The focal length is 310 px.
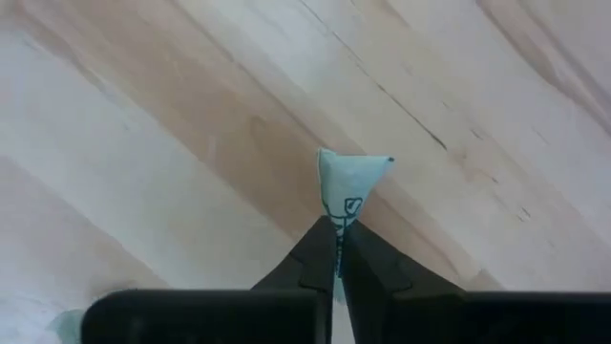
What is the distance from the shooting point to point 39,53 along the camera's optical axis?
0.102 m

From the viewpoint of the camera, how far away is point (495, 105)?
117 millimetres

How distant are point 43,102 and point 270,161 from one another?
0.260ft

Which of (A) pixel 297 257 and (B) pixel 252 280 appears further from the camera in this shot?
(B) pixel 252 280

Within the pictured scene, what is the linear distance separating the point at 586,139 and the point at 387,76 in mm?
85

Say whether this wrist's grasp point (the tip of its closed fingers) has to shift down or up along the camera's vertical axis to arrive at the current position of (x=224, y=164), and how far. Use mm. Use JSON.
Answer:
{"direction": "up", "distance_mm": 22}

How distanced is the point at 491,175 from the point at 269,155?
8.6cm

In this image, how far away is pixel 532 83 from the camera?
117 millimetres

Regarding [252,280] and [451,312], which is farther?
[252,280]

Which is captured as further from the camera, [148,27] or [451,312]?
[148,27]

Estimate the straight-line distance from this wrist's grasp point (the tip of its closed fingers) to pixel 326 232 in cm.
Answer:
2.0

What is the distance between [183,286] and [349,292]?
0.066 metres

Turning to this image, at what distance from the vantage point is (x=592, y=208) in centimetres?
12.6

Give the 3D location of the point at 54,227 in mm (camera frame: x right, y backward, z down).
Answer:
(-91, -110, 20)

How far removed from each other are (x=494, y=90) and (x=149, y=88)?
125 mm

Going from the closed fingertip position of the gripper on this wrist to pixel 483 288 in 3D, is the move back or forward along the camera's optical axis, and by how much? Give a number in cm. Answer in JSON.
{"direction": "forward", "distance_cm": 1.8}

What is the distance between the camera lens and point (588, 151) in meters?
0.122

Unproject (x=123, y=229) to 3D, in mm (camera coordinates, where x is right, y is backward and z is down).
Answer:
(-67, -112, 21)

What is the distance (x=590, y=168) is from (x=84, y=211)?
195 millimetres

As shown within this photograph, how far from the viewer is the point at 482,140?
11.8 centimetres

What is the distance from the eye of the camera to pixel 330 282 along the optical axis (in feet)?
0.209

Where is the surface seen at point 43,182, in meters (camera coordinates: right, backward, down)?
(-0.093, -0.107, 0.003)

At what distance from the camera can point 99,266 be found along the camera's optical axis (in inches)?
4.45

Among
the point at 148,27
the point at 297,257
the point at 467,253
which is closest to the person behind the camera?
the point at 297,257

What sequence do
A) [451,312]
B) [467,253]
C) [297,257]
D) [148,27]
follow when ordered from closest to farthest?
[451,312] < [297,257] < [148,27] < [467,253]

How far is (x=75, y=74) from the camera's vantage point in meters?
0.104

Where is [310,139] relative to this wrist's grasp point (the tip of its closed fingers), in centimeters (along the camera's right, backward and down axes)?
(-0.9, -0.4, -3.1)
